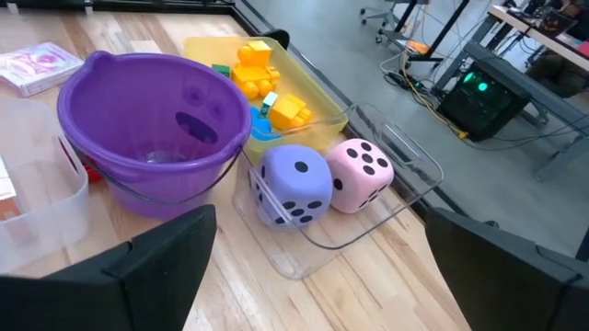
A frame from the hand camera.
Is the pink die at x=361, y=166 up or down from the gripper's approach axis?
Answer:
down
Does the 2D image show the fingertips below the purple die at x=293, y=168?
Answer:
yes
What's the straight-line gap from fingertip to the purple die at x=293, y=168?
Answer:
24.4 centimetres
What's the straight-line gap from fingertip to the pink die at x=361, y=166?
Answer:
29.8 centimetres
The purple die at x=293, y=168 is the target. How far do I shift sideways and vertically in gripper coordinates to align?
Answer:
1.3 centimetres to the left, 7.0 centimetres down
